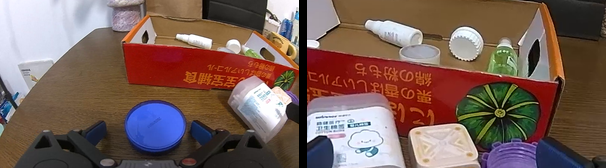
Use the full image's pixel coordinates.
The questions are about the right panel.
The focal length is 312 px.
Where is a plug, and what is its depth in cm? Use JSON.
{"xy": [444, 157], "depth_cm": 18.3}
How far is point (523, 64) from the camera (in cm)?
33.6
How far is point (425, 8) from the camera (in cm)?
43.3
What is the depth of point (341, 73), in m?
0.23
